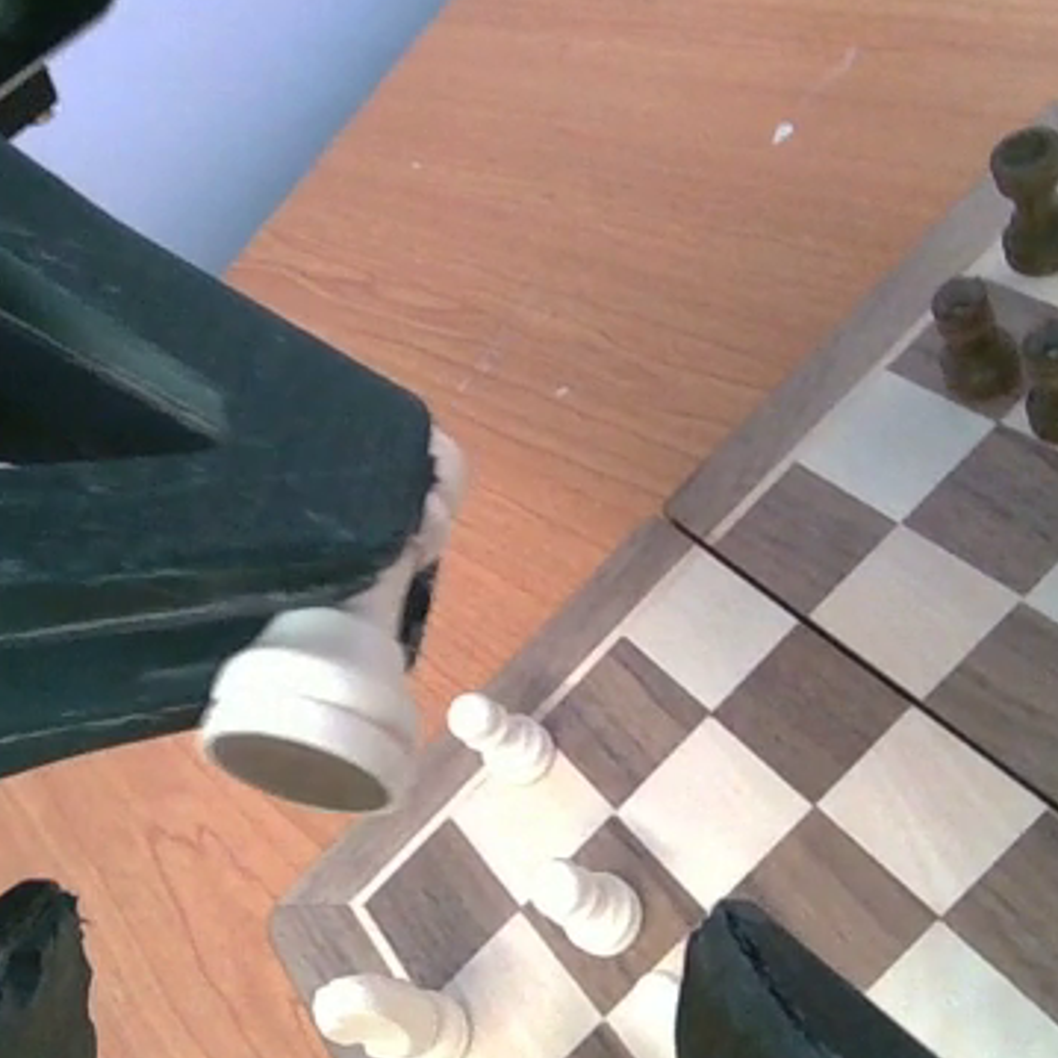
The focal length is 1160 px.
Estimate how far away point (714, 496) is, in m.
0.28
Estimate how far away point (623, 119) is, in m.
0.41
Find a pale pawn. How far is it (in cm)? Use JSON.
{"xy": [402, 1024], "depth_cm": 22.6}
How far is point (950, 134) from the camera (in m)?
0.32
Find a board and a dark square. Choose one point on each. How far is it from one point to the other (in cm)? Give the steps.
Board: pixel (882, 694), depth ≈ 23.0 cm
Dark square: pixel (808, 714), depth ≈ 23.7 cm
Offset in the image plane ≈ 1.3 cm
Depth offset = 23.7 − 23.0 = 0.7 cm
Total distance = √(offset in the image plane² + depth offset²) = √(1.3² + 0.7²) = 1.5 cm
